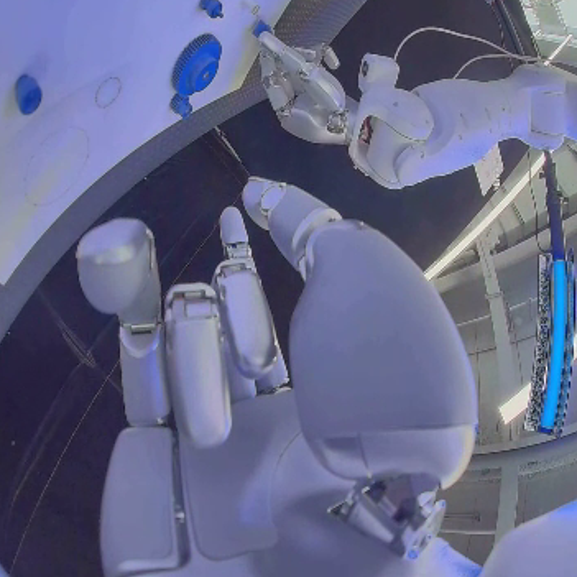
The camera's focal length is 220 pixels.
Input: which is deeper pixel (158, 92) or pixel (321, 33)
Reply in plain English.
Output: Pixel (321, 33) is the more distant one.
Input: camera to pixel (216, 222) distance pls
Reply in plain English.
Output: Close to 33.3in.
Input: Does the gap between the lens and pixel (94, 318) exceed 10in?
Output: yes
